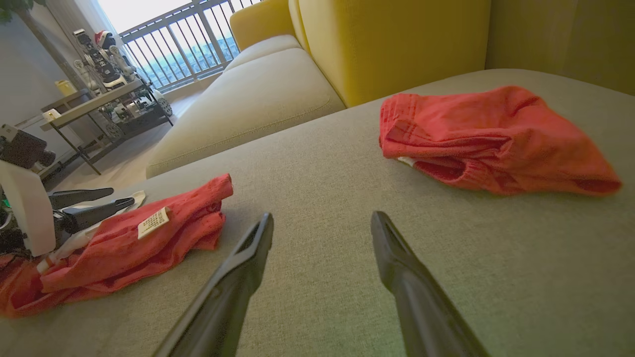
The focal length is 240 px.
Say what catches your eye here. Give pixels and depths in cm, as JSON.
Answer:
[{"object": "yellow backrest", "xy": [397, 40], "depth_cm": 48.4}, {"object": "side table", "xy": [94, 108], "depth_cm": 166.2}, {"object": "red garment", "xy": [124, 248], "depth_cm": 20.3}]

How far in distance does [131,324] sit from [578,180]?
1.153 feet

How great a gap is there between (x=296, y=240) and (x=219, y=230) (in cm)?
7.2

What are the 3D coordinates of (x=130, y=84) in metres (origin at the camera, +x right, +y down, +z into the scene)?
(-1.443, -0.879, 1.833)

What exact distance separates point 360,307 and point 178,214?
16.4 cm

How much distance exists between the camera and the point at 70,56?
267.6 centimetres

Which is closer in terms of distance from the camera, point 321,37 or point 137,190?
point 137,190

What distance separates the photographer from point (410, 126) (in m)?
0.200

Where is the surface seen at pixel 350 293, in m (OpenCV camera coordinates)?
(0.022, 0.064, 0.165)

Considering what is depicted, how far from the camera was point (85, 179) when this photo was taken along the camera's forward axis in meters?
1.889

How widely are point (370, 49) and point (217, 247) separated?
0.485 metres

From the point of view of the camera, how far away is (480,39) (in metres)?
0.495

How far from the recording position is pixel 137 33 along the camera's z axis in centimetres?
312.8

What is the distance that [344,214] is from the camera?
0.214 m

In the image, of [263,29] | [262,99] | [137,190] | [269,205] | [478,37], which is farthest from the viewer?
[263,29]

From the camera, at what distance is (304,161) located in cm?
29.9

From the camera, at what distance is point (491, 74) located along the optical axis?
41.1 cm

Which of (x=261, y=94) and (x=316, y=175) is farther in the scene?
(x=261, y=94)
